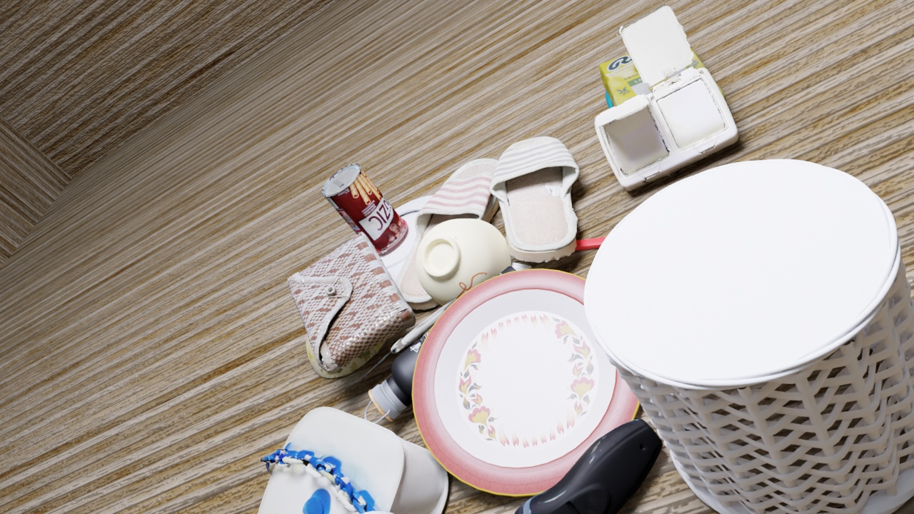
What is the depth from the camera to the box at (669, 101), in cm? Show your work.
Edge pixels: (622, 26), (691, 164)
Physical size parallel to the image plane ≈ 17.5 cm
Size in the image = √((691 - 622)² + (164 - 26)²) = 154 px
Focal length ≈ 660 px
Distance = focal length × physical size / size in the image = 660 × 17.5 / 154 = 75.0 cm
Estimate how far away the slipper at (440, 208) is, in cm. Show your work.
Edge pixels: (493, 158), (404, 299)
Physical size parallel to the image plane ≈ 22.9 cm
Size in the image = √((493 - 404)² + (299 - 158)²) = 167 px
Distance = focal length × physical size / size in the image = 660 × 22.9 / 167 = 90.5 cm
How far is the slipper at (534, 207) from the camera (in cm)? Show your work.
Edge pixels: (536, 136), (536, 263)
Physical size parallel to the image plane ≈ 16.1 cm
Size in the image = 263 - 136 = 127 px
Distance = focal length × physical size / size in the image = 660 × 16.1 / 127 = 83.7 cm
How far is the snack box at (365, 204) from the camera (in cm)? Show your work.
Edge pixels: (335, 173), (396, 247)
Physical size parallel to the image plane ≈ 14.2 cm
Size in the image = √((396 - 335)² + (247 - 173)²) = 96 px
Distance = focal length × physical size / size in the image = 660 × 14.2 / 96 = 97.6 cm
